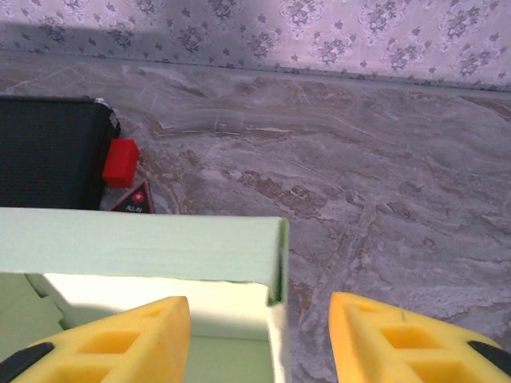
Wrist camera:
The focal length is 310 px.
The small red block located at (123, 153) lands on which side, right or left, if the image is flipped side-to-side?
(A) left (B) right
(B) right
Is the black case located at (56, 140) closer to the image's right edge than to its left edge?
(A) no (B) yes
(A) no
